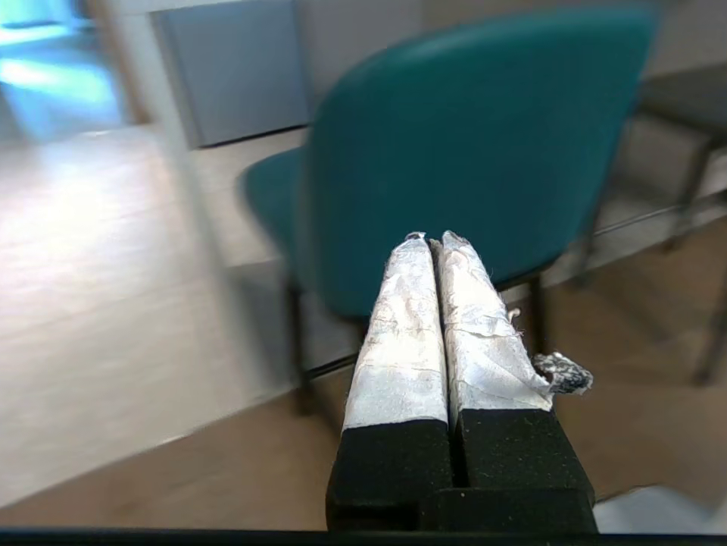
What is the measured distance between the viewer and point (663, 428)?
1.02 meters

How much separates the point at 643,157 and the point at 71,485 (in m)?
1.96

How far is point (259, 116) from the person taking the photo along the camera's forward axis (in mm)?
2530

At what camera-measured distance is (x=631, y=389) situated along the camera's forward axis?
110.8 cm

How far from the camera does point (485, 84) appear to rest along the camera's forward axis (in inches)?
14.67

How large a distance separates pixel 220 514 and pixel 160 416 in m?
0.31

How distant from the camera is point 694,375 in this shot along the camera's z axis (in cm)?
112.1

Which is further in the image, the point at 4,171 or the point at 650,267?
the point at 4,171

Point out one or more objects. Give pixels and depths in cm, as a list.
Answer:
- teal stool (463, 145): 40.6 cm

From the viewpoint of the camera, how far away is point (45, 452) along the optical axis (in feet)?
3.63

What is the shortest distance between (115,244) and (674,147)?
198.3 centimetres

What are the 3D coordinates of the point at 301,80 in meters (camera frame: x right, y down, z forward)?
(-0.310, -0.986, 2.530)

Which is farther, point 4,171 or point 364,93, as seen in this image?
point 4,171

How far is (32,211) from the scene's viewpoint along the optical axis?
6.835 ft

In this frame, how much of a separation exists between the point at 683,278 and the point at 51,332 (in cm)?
185.4

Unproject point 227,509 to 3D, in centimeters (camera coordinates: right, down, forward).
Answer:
(-26.5, 46.4, 96.4)

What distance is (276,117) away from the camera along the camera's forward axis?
2.57 metres

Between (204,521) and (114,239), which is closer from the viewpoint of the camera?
(204,521)
